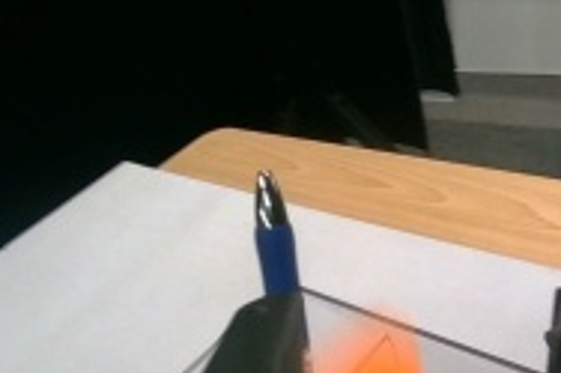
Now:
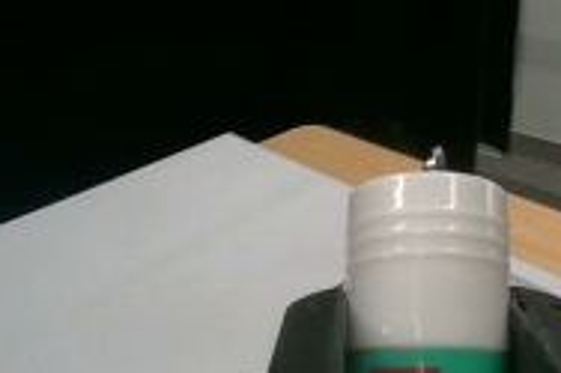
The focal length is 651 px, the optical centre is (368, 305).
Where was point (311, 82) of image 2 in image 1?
[236, 71]
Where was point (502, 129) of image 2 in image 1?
[448, 71]
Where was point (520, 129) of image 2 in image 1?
[466, 67]
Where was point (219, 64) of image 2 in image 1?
[132, 77]
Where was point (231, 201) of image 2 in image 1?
[131, 243]
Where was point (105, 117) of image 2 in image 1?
[26, 163]
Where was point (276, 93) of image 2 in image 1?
[201, 93]
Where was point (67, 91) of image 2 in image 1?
out of view
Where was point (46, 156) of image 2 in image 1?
out of view
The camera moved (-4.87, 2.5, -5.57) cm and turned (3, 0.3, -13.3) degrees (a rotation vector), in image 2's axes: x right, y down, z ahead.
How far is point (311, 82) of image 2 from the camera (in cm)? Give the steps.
Same point in image 1: (236, 71)
Lens distortion: small
With the camera's turn undone = (236, 71) rotated by (-3, -0.3, 13.3) degrees = (287, 84)
Parallax in x = 287 - 311 = -24 px
Pixels from centre = 287 - 368 = -81 px
Depth = (focal length · move right - pixels from centre · move ahead) / parallax = (651 · (-4.87) - (-81) · (-5.57)) / (-24) = (-3170.37 - 451.17) / (-24) = -3621.54 / (-24) = 150.9 cm
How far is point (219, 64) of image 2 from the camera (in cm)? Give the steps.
Same point in image 1: (132, 77)
Lens distortion: small
With the camera's turn undone = (132, 77) rotated by (-3, -0.3, 13.3) degrees = (187, 67)
Parallax in x = 187 - 219 = -32 px
Pixels from centre = 187 - 368 = -181 px
Depth = (focal length · move right - pixels from centre · move ahead) / parallax = (651 · (-4.87) - (-181) · (-5.57)) / (-32) = (-3170.37 - 1008.17) / (-32) = -4178.54 / (-32) = 130.6 cm
